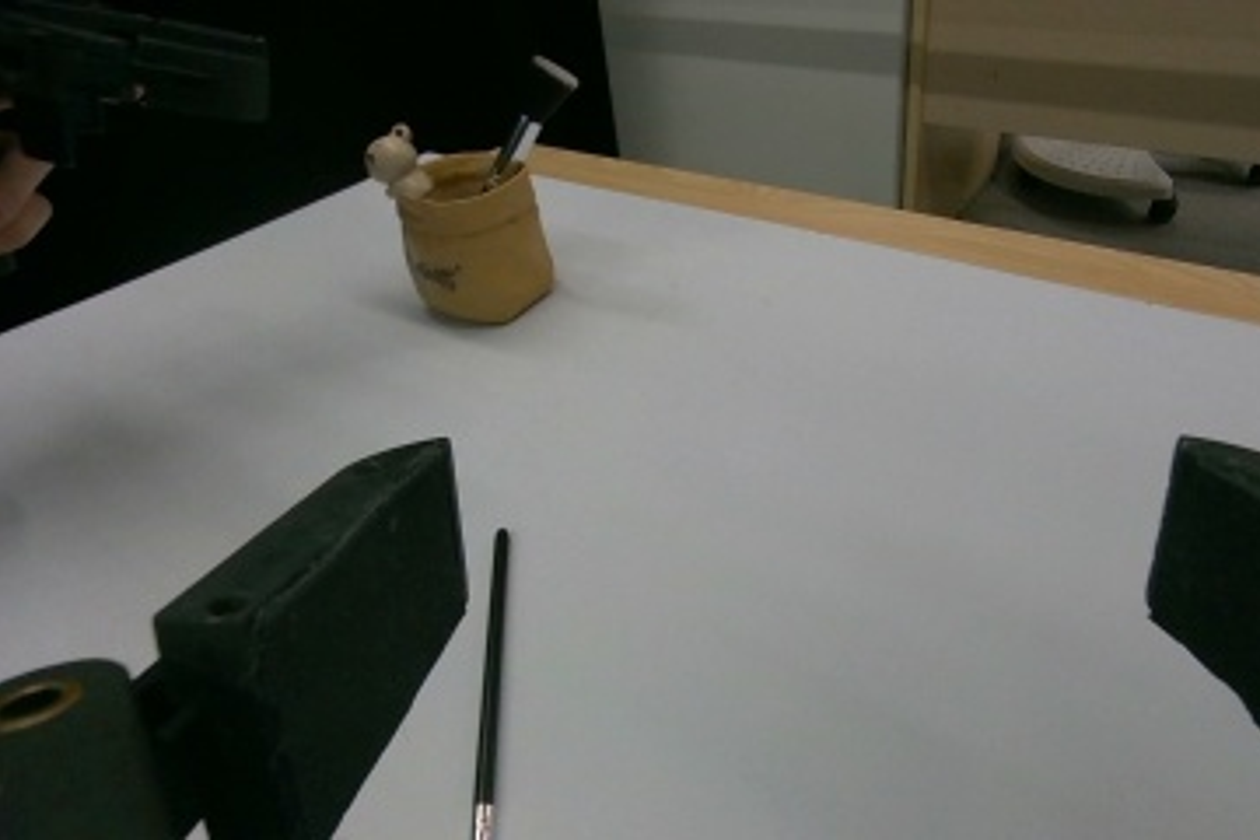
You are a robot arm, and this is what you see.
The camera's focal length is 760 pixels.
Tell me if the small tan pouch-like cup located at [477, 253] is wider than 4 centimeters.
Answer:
Yes.
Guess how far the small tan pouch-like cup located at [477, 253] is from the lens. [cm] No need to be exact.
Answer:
41 centimeters.
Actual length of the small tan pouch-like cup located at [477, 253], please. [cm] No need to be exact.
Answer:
10 centimeters.
